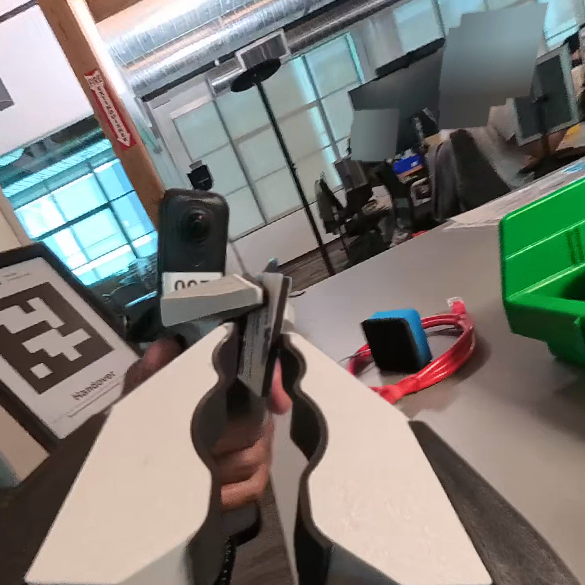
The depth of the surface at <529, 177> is 2239 mm.
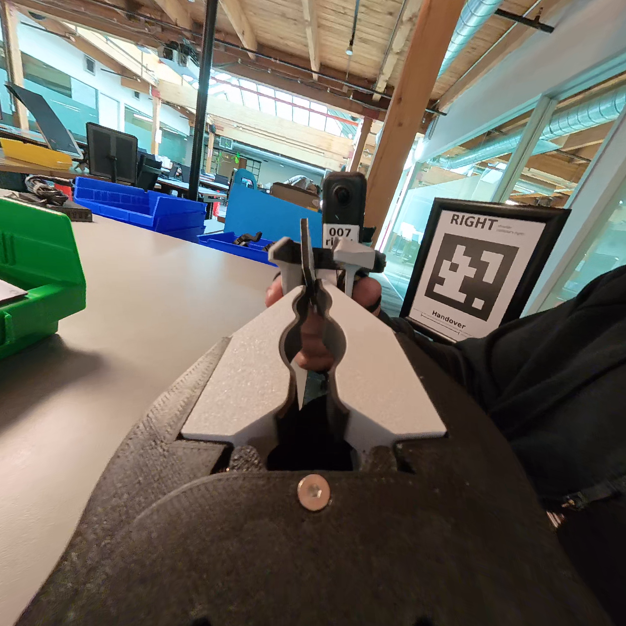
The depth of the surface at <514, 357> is 322 mm.
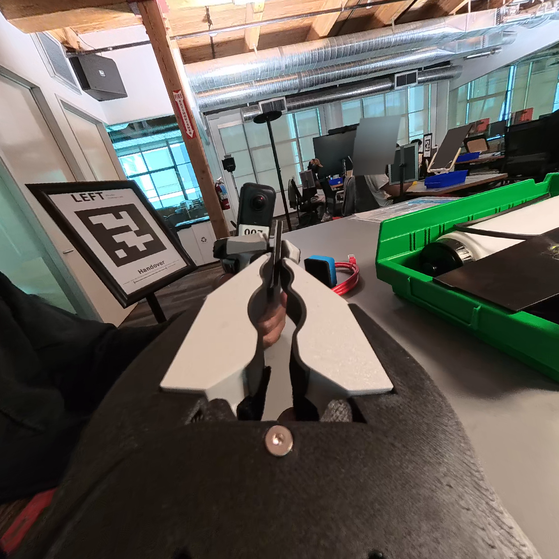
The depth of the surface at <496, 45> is 4646 mm.
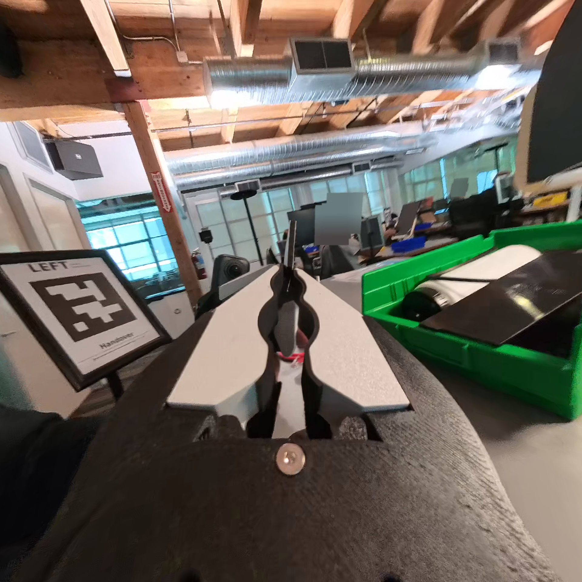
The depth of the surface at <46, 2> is 2020 mm.
